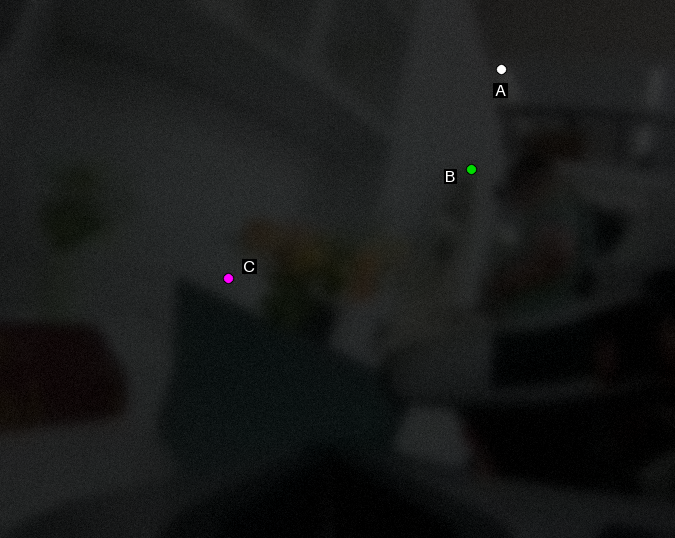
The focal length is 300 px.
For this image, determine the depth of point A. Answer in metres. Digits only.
4.521
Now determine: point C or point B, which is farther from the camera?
point B
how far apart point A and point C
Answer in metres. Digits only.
6.068
